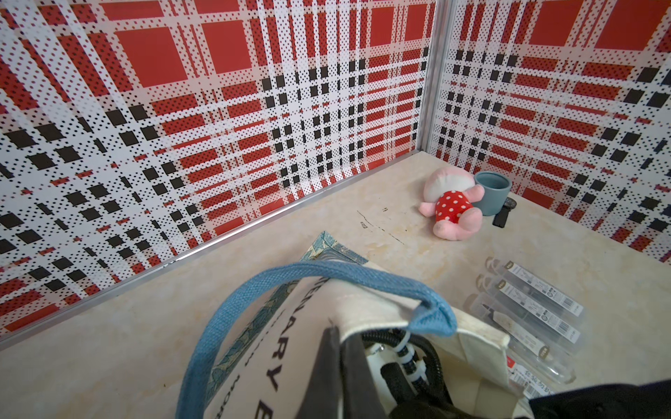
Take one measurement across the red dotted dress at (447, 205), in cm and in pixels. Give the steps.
Real size: about 5.5 cm
Edge pixels: (440, 198), (459, 217)
Size in pixels = sqrt((459 - 440)^2 + (217 - 198)^2) = 27 px
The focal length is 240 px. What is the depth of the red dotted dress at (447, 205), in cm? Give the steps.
Depth = focal length * real size / size in pixels = 240 * 5.5 / 27 = 48.9 cm
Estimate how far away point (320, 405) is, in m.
0.063
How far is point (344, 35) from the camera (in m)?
0.523
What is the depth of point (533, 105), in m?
0.558
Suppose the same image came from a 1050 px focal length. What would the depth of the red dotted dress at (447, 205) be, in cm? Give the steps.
Depth = focal length * real size / size in pixels = 1050 * 5.5 / 27 = 213.9 cm
